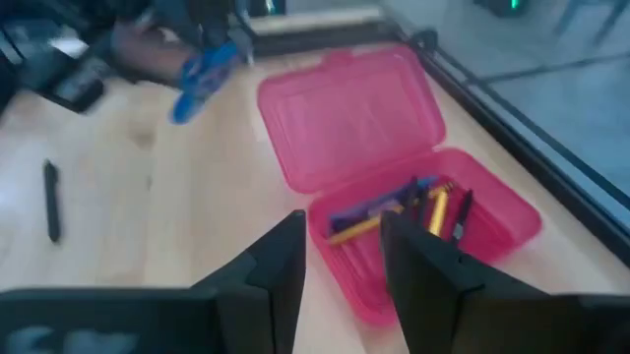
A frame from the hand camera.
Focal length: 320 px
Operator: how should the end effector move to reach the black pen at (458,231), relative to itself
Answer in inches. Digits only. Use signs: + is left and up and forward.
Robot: [-5.7, -4.7, +7.8]
